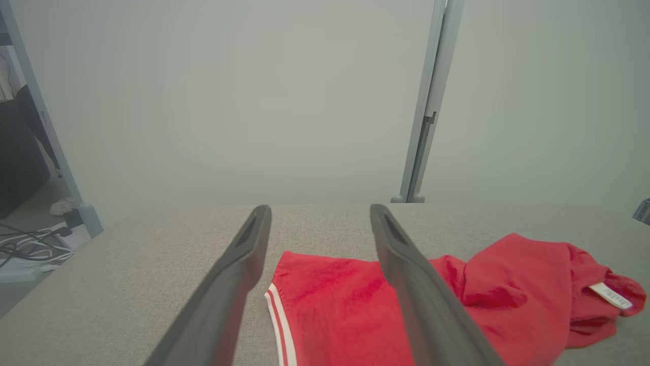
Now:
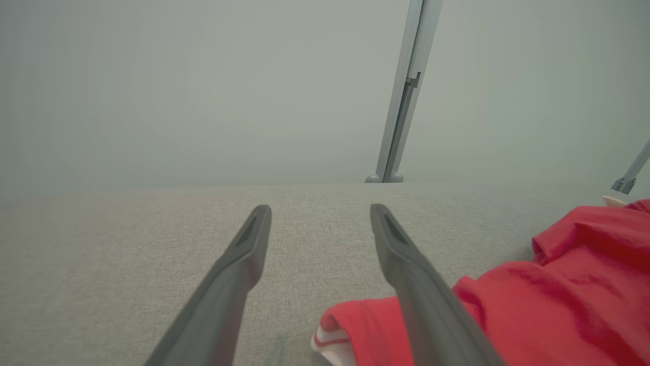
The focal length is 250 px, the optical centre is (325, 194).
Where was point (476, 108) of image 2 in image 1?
[488, 138]
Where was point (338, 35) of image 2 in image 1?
[367, 89]
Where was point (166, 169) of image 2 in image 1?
[233, 190]
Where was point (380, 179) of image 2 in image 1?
[403, 199]
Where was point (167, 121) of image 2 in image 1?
[237, 155]
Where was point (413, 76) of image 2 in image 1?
[430, 115]
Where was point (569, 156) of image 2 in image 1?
[586, 179]
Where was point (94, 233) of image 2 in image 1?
[215, 232]
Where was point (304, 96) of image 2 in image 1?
[340, 134]
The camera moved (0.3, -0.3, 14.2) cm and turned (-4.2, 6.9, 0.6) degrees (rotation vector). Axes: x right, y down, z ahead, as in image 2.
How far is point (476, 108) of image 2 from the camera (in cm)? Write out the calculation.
Match in image 1: (488, 138)
Lens distortion: small
With the camera's turn undone = (488, 138) rotated by (4.2, -6.9, -0.6) degrees = (450, 121)
Parallax in x = 450 - 476 = -26 px
Pixels from centre = 450 - 325 = 125 px
Depth = (focal length · move right - pixels from centre · move ahead) / parallax = (250 · 0.3 - 125 · 14.2) / (-26) = (75 - 1775) / (-26) = -1700 / (-26) = 65.4 cm
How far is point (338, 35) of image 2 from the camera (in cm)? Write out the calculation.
Match in image 1: (367, 89)
Lens distortion: small
With the camera's turn undone = (367, 89) rotated by (4.2, -6.9, -0.6) degrees = (336, 68)
Parallax in y = 68 - 35 = 33 px
Pixels from centre = 68 - 194 = -126 px
Depth = (focal length · move down - pixels from centre · move ahead) / parallax = (250 · (-0.3) - (-126) · 14.2) / 33 = (-75 - (-1789.2)) / 33 = 1714.2 / 33 = 51.9 cm
